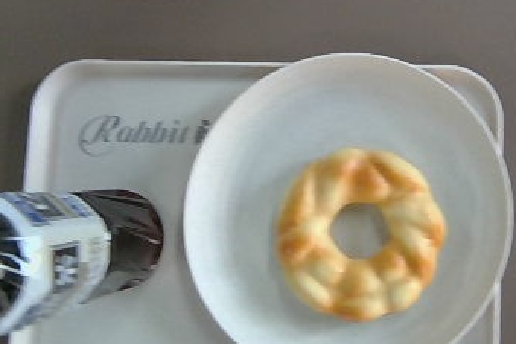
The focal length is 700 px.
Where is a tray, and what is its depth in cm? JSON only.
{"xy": [114, 122], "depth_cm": 46.9}
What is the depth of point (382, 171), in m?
0.426
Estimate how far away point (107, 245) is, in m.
0.374
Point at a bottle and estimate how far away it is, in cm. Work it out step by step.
Pixel: (0, 262)
Edge pixels: (9, 192), (21, 328)
Size in pixels = √((21 - 9)² + (328 - 192)²) = 137 px
Actual size ≈ 6.2 cm
Distance = focal length · actual size / size in pixels = 700 · 6.2 / 137 = 31.7 cm
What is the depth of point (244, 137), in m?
0.444
